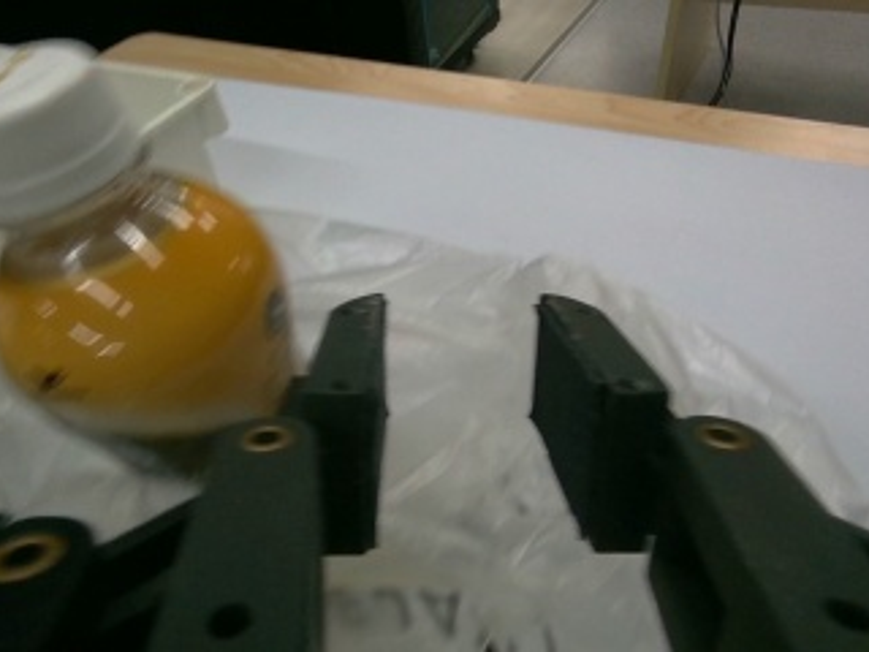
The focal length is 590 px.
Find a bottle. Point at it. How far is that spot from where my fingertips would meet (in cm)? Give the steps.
Where the fingertips would meet: pixel (474, 359), depth: about 11.2 cm
Bottle: pixel (139, 319), depth: about 10.5 cm
Forward = object depth - fingertip depth = 10.5 - 11.2 = -0.7 cm
Right of the fingertips: about -6.0 cm
Down from the fingertips: about -0.8 cm
Total distance = sqrt(forward^2 + right^2 + down^2) = sqrt((-0.7)^2 + (-6.0)^2 + (-0.8)^2) = 6.1 cm
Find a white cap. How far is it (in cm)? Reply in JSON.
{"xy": [20, 126], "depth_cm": 8.6}
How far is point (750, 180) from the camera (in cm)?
30.7
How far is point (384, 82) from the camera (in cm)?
48.3
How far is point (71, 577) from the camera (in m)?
0.05
